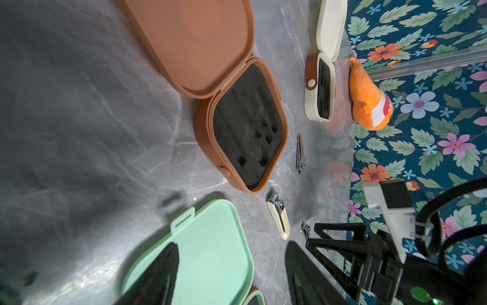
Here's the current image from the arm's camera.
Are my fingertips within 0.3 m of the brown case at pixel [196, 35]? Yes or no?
Yes
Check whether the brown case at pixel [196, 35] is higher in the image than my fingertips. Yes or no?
Yes
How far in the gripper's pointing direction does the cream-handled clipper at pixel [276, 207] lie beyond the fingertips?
10.9 cm
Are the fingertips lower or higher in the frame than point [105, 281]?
Higher
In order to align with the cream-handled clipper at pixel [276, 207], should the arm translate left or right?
Right
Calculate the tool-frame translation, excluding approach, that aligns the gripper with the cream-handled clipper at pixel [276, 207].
5.4 cm right, 7.3 cm down
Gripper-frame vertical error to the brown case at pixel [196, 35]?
10.3 cm up
